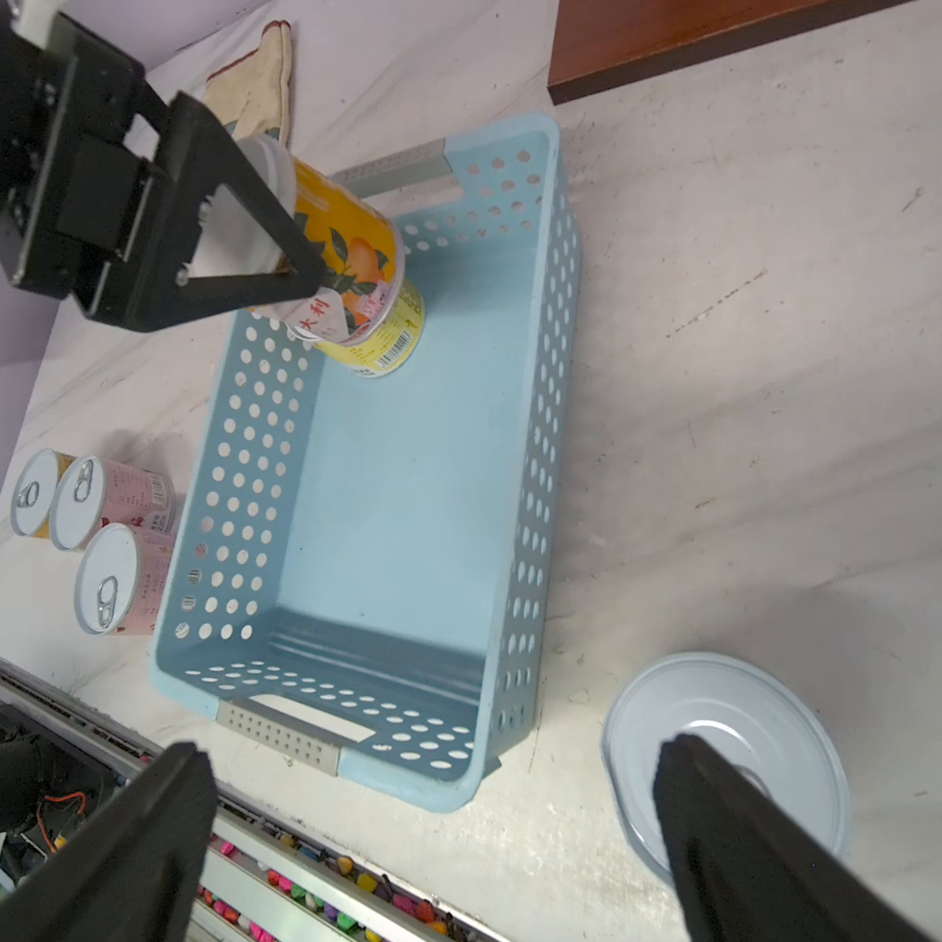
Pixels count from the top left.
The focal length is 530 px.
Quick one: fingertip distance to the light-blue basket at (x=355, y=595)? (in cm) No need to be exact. 26
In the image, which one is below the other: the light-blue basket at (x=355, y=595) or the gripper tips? the gripper tips
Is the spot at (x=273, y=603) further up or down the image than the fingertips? up
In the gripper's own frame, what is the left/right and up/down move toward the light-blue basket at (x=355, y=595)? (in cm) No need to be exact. left by 5; down by 14
